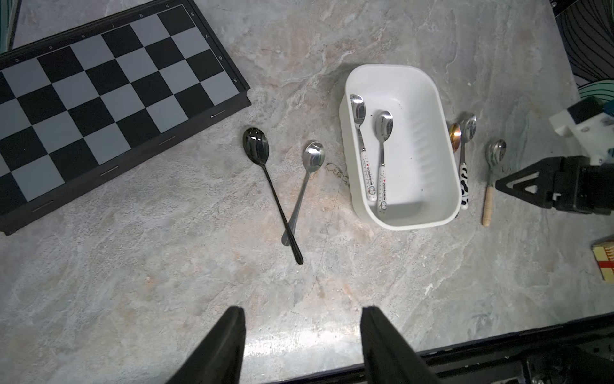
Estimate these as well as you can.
Q: Straight-line check: does the silver spoon at pixel <313, 156> lie more than 0.4 m from the fingertips?
(a) No
(b) Yes
A: a
Q: For alignment with the gripper, which side of the frame should the black spoon at pixel <256, 145> be shifted toward?
(a) left
(b) right
A: b
Q: Would the fingertips overshoot the black spoon at pixel <256, 145> if the gripper advanced 0.12 m?
(a) No
(b) Yes
A: a
